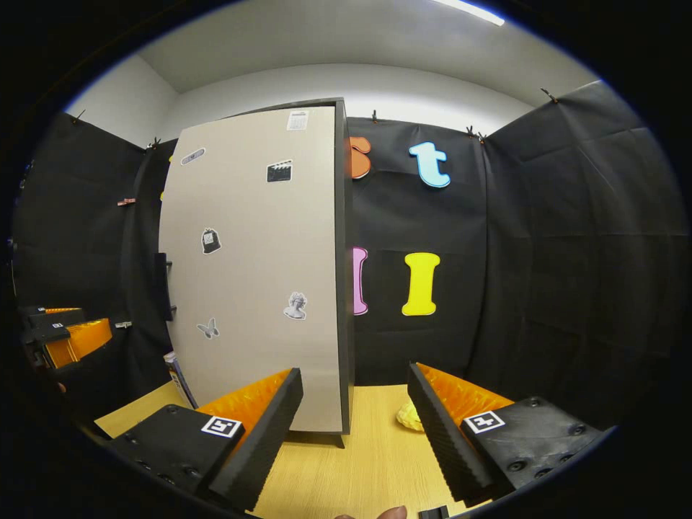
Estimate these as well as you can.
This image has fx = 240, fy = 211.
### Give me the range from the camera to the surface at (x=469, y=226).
987 mm

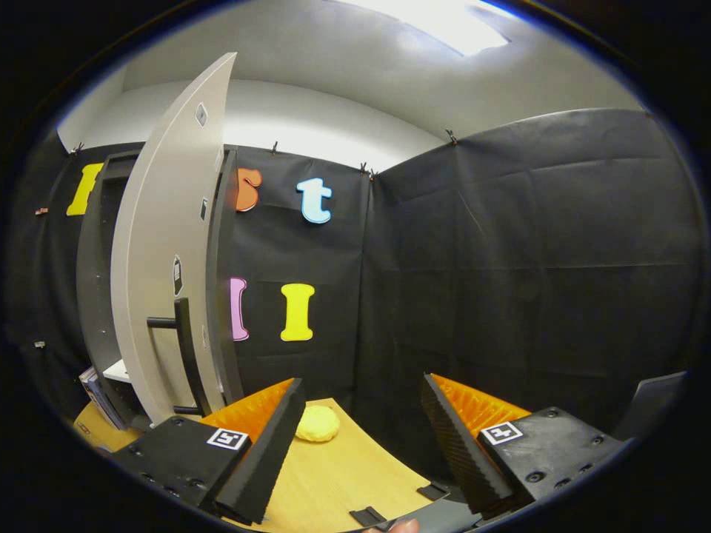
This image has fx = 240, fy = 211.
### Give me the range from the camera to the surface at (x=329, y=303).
1194 mm

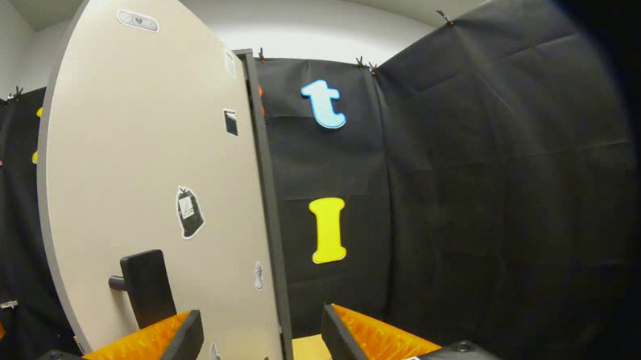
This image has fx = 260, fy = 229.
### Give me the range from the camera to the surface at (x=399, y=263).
1186 mm

